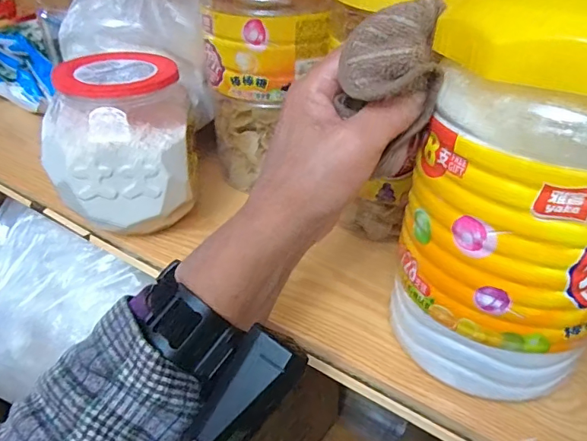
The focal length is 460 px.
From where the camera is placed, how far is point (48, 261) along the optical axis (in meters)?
0.496

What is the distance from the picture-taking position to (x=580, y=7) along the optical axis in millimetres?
198

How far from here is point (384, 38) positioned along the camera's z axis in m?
0.257

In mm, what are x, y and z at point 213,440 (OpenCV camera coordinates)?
(-42, 115, 243)

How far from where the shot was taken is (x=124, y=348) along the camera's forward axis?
9.83 inches

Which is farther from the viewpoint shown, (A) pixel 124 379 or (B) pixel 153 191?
(B) pixel 153 191

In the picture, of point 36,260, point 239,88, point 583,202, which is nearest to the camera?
point 583,202

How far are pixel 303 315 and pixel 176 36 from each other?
329 millimetres

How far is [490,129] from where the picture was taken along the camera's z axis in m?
0.241

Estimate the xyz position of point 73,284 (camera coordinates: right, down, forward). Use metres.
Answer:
(-0.225, 0.066, 0.474)

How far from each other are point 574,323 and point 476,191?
103 millimetres

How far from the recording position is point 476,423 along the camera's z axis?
31.1 centimetres

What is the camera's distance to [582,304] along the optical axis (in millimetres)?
261

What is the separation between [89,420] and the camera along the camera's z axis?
244 millimetres

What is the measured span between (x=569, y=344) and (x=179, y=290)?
236 mm

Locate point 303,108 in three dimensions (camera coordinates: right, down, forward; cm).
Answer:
(0.5, -6.2, 25.7)

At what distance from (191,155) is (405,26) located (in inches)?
10.51

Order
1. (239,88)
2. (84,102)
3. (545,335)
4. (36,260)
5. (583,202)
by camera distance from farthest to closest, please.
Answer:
(36,260) → (239,88) → (84,102) → (545,335) → (583,202)

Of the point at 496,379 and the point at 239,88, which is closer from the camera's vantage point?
the point at 496,379

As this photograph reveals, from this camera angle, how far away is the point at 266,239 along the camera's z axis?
0.255 m

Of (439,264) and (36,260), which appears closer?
(439,264)

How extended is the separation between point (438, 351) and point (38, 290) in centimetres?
39.6

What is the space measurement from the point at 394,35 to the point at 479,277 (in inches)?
5.76
